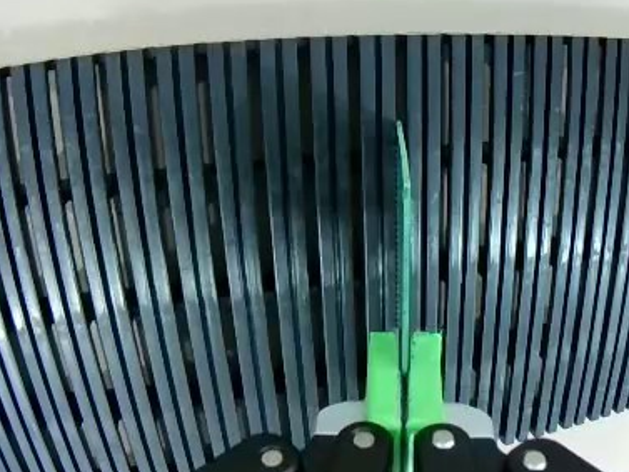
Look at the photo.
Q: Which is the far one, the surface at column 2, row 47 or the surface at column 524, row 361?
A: The surface at column 524, row 361, I'd say.
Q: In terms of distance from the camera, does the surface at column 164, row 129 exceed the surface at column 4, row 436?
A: no
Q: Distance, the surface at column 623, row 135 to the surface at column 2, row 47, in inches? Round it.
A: ~9in
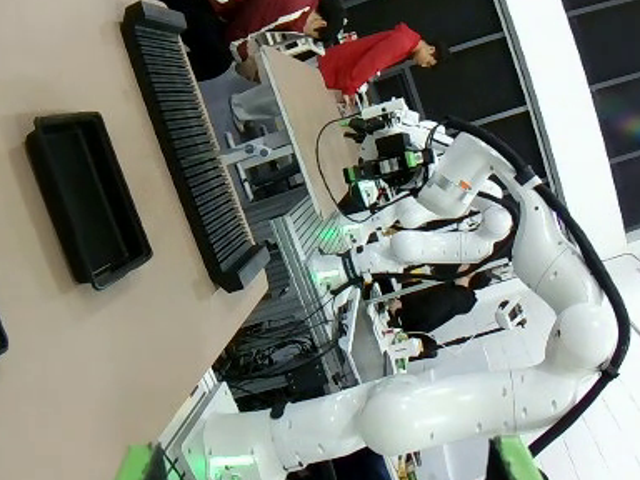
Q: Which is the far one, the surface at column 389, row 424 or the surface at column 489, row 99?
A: The surface at column 489, row 99, I'd say.
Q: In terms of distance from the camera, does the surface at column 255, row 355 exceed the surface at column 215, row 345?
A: yes
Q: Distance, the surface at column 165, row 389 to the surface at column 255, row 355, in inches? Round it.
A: ~66in
